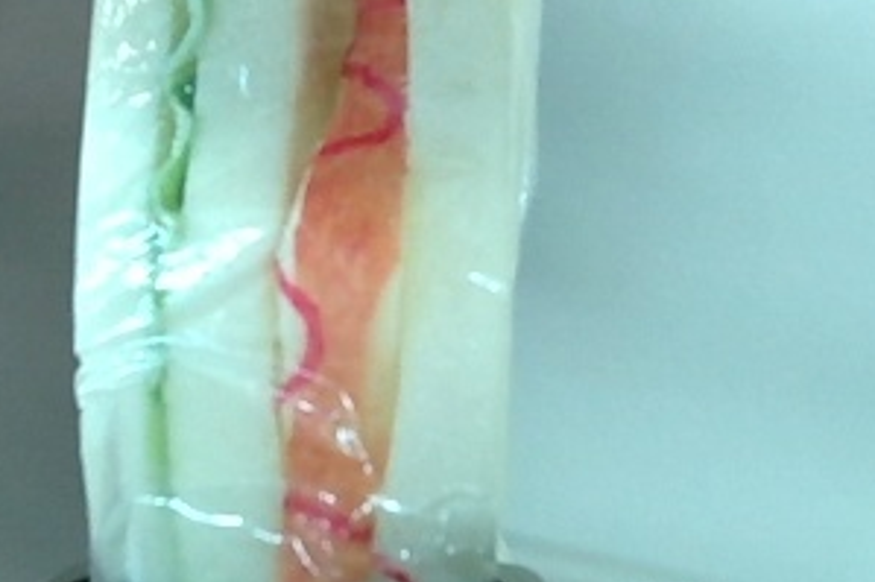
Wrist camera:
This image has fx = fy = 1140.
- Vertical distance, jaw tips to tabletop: 177 mm.
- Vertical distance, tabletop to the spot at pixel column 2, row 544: 0 mm.
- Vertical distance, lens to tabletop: 311 mm.
